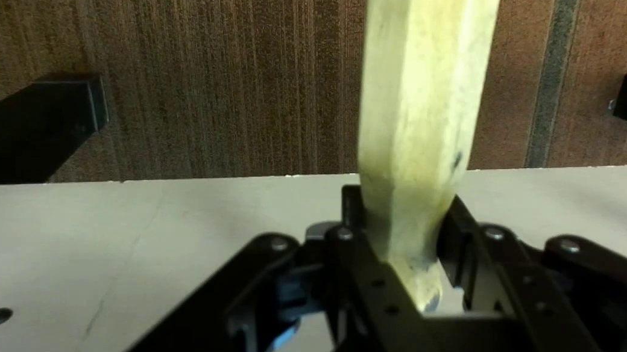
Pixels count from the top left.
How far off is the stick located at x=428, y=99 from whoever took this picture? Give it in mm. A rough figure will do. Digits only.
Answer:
115
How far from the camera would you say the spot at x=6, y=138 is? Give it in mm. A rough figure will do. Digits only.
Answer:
607
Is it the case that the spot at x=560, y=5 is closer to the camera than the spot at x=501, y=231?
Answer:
no
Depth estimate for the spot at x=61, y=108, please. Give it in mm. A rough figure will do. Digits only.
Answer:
754
